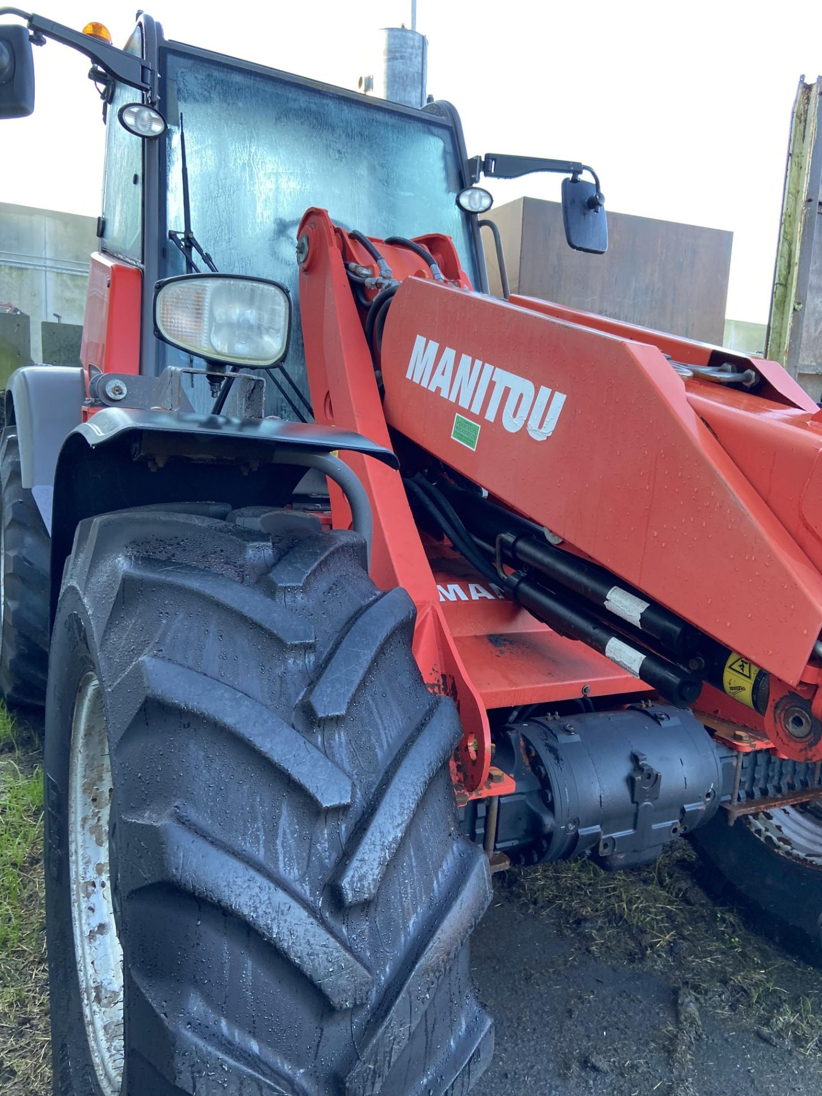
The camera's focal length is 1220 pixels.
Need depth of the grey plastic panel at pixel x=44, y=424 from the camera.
3.78m.
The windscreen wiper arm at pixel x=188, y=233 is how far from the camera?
3.59m.
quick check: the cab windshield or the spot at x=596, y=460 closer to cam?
The spot at x=596, y=460.
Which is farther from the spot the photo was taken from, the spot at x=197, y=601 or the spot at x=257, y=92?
The spot at x=257, y=92.
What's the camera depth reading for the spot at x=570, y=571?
2.82m.
